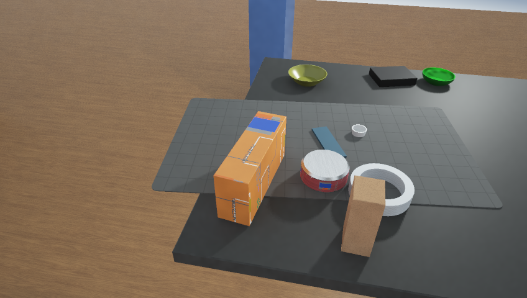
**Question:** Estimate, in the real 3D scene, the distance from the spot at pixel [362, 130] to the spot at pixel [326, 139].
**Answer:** ~3.5in

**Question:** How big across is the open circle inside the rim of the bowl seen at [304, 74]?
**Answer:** ~3.9in

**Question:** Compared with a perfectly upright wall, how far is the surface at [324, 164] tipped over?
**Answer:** ~90 deg

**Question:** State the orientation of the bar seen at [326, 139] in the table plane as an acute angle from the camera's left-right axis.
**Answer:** ~76 deg

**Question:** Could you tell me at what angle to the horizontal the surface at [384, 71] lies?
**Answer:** ~0 deg

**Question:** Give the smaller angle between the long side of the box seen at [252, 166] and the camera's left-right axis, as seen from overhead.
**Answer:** ~71 deg

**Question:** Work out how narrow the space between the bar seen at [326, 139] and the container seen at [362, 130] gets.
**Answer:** ~1.8in

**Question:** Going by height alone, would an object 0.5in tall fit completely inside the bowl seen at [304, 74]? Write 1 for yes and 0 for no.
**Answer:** 1

